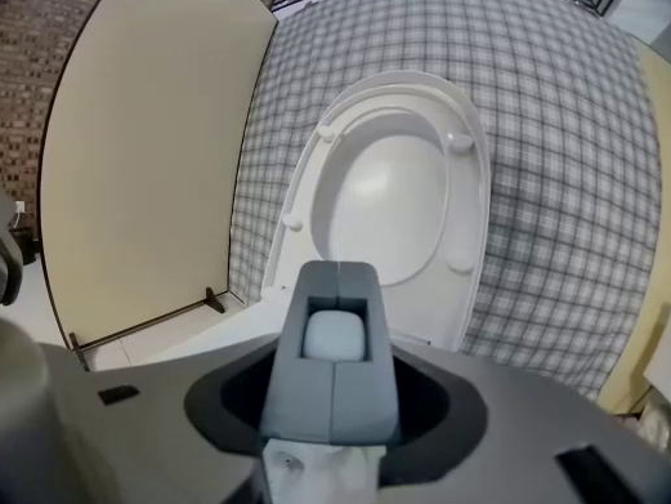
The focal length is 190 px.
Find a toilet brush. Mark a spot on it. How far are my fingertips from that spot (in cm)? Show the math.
Where the fingertips would meet: pixel (321, 330), depth ≈ 10.7 cm
Toilet brush: pixel (339, 337), depth ≈ 7.8 cm
Forward = object depth - fingertip depth = 7.8 - 10.7 = -2.9 cm
Right of the fingertips ≈ 1.0 cm
Down from the fingertips ≈ -1.1 cm
Total distance = √(forward² + right² + down²) = √((-2.9)² + 1.0² + (-1.1)²) = 3.3 cm
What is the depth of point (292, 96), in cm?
74.9
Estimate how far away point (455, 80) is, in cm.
43.0
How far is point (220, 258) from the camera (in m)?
1.02
